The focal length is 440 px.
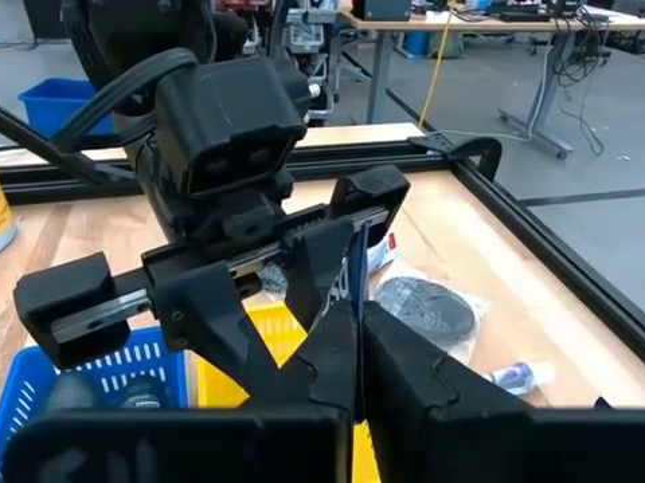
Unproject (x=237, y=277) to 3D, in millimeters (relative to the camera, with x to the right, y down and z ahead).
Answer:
(-39, 16, 198)

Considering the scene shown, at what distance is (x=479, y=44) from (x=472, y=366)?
5.399 m

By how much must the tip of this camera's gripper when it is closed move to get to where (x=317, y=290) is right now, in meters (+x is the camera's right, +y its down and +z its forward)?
(-0.010, 0.002, 0.081)

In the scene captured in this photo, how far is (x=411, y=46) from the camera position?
432.9cm

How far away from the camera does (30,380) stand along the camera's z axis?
28.7 cm

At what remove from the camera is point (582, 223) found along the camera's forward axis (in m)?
2.133

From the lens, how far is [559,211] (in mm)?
2213

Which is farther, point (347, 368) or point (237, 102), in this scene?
point (237, 102)

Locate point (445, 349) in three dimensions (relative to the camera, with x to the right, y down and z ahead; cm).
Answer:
(11.0, 9.7, 39.3)

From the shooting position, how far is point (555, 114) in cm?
331.9

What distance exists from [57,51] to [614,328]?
4.420 metres

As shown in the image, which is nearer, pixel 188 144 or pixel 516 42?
pixel 188 144

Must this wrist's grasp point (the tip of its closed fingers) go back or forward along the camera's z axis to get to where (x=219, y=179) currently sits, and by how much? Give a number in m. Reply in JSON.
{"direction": "forward", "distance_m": 0.062}

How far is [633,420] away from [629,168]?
321.9 centimetres

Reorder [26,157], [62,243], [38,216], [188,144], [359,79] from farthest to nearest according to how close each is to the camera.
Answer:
1. [359,79]
2. [26,157]
3. [38,216]
4. [62,243]
5. [188,144]

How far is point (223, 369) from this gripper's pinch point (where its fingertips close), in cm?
8.5

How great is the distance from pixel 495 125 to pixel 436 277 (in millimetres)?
2954

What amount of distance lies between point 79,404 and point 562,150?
3015 millimetres

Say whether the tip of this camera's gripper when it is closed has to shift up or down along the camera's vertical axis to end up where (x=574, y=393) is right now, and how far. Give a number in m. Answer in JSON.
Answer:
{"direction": "down", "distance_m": 0.107}

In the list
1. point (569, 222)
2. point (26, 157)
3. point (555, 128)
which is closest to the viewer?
point (26, 157)

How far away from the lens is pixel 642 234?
82.20 inches

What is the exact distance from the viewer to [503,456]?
0.040 metres

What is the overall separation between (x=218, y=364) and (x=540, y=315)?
36.7cm

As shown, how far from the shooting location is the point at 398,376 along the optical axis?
0.227 feet

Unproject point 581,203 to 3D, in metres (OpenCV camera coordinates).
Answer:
(1.340, -0.199, 2.286)

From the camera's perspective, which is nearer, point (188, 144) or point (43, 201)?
point (188, 144)

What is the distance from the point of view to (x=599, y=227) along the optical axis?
2120mm
